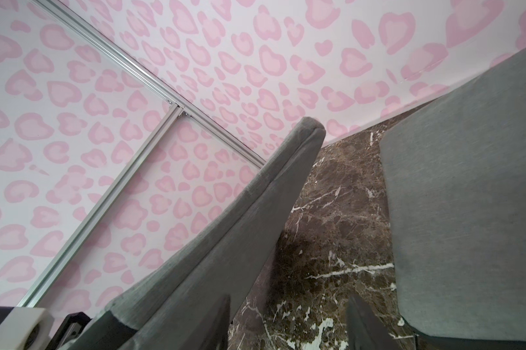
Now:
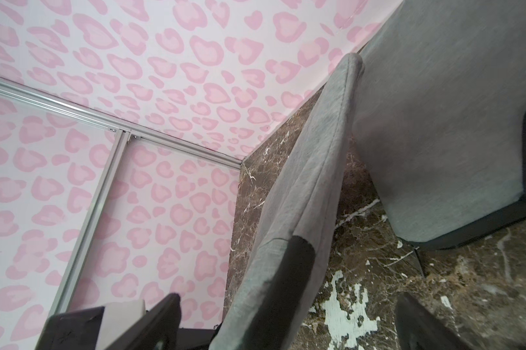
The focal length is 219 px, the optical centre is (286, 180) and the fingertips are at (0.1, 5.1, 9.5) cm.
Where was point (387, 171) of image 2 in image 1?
[410, 242]
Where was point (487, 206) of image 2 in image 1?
[510, 331]
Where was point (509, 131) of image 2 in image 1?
out of view
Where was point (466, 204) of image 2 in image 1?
[486, 317]
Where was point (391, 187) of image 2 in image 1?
[409, 260]
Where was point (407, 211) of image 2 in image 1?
[419, 294]
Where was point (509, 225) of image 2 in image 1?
out of view
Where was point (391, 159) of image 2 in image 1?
[418, 231]
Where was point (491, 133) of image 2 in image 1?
out of view
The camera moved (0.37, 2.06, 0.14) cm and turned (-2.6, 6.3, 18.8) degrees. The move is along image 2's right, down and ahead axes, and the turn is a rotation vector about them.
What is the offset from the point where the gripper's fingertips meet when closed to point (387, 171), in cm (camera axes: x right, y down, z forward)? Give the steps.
In image 1: (410, 242)
Lens distortion: small, but non-square pixels can throw off triangulation
Depth by eye ≈ 27.6 cm
Right of the camera = (x − centre x) × depth ÷ focal length = (387 − 286) × 27.6 ÷ 219 = 12.7 cm
Down from the camera = (y − centre y) × depth ÷ focal length = (171 − 180) × 27.6 ÷ 219 = -1.1 cm
Offset = (right, down, depth) − fingertips = (12.7, -1.1, 27.6) − (0.1, 5.1, 9.5) = (12.6, -6.2, 18.1) cm
Between the fingers? no
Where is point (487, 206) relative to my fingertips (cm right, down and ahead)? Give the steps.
In image 1: (510, 331)
Lens distortion: small, but non-square pixels can throw off triangulation
Depth by eye ≈ 18.5 cm
Right of the camera ≈ 17.0 cm
Down from the camera ≈ 2.0 cm
Offset = (right, down, depth) − fingertips = (17.0, 2.0, 18.5) − (0.1, 5.1, 9.5) = (16.9, -3.1, 9.0) cm
Between the fingers? no
